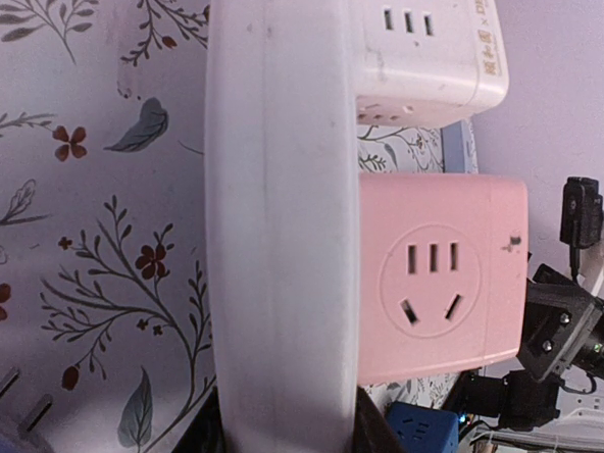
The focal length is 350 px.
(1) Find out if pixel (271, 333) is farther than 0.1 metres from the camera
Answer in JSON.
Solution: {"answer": false}
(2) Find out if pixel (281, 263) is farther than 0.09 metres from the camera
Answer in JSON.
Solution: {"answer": false}
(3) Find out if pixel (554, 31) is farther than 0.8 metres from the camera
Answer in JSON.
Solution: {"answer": false}
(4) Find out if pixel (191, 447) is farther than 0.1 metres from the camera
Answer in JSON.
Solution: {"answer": false}
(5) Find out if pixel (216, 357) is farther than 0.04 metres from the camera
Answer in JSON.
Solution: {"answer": true}
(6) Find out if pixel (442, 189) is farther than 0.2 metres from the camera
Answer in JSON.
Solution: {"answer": false}
